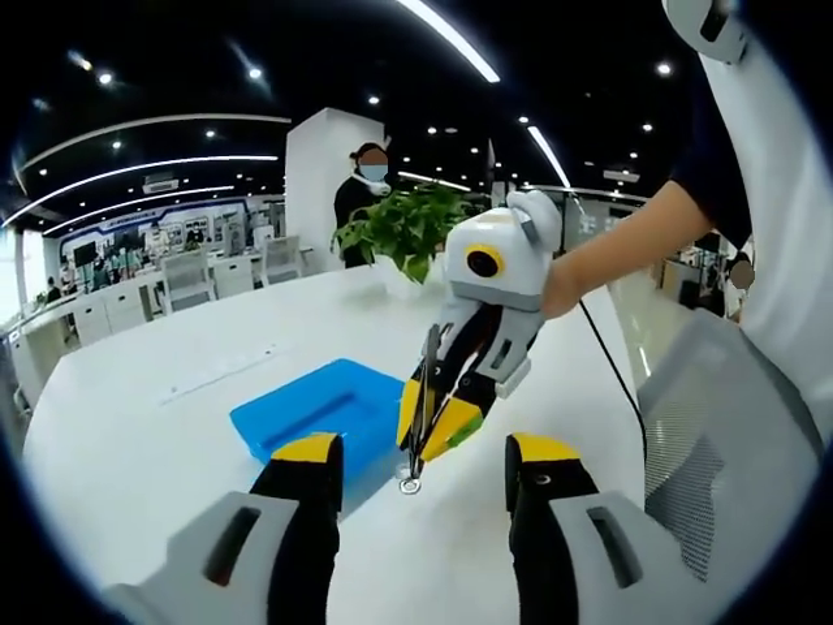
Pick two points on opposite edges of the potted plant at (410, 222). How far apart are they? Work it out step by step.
Real size ~ 30.5 cm
Edge pixels: (374, 265), (441, 186)
Size in the image = sqrt((441 - 374)**2 + (265 - 186)**2) = 104 px
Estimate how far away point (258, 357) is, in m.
0.43
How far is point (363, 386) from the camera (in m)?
0.32
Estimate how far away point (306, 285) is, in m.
0.99
